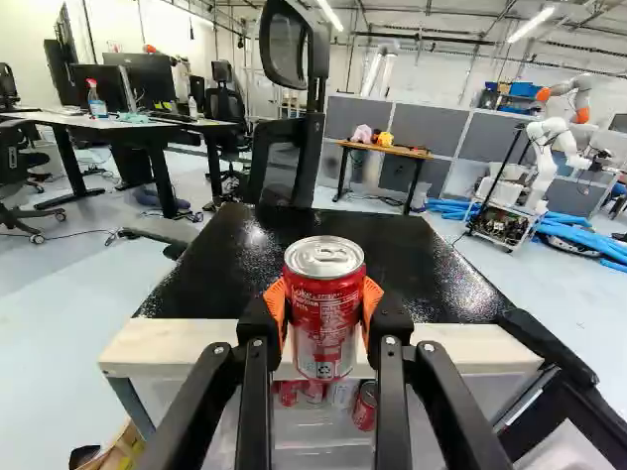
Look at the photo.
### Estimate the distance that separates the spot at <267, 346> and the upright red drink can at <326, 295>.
1.7 inches

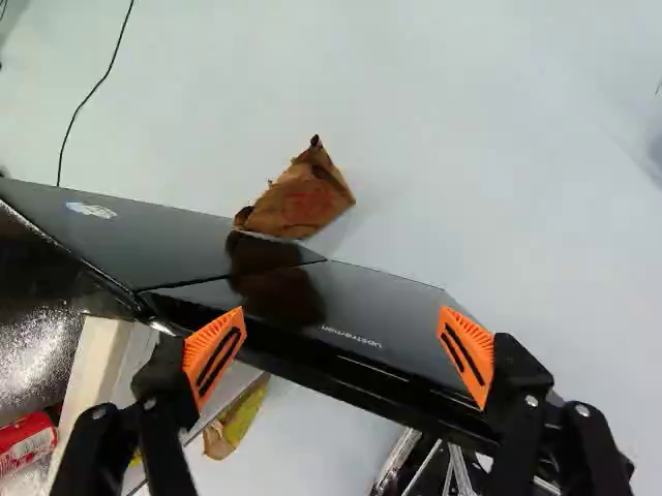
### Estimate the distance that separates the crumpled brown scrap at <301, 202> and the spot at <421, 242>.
19.2 inches

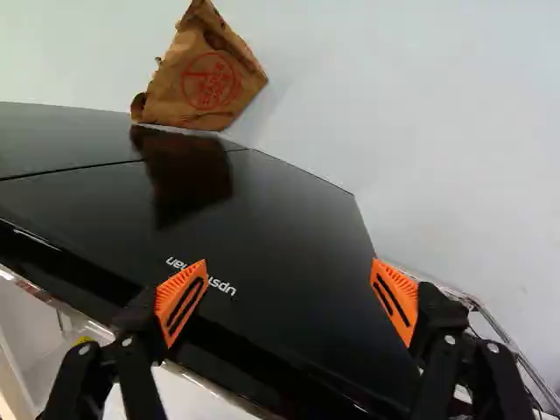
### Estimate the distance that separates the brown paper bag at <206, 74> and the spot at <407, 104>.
26.8 inches

